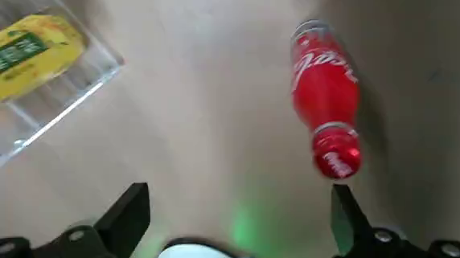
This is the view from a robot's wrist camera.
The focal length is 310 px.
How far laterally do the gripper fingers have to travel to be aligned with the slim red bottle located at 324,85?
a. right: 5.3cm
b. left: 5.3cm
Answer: a
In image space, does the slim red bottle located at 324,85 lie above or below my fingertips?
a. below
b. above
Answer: b
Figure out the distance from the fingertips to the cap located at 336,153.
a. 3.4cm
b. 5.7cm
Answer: b
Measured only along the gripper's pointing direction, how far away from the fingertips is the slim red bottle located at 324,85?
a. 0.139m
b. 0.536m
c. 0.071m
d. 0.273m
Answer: c
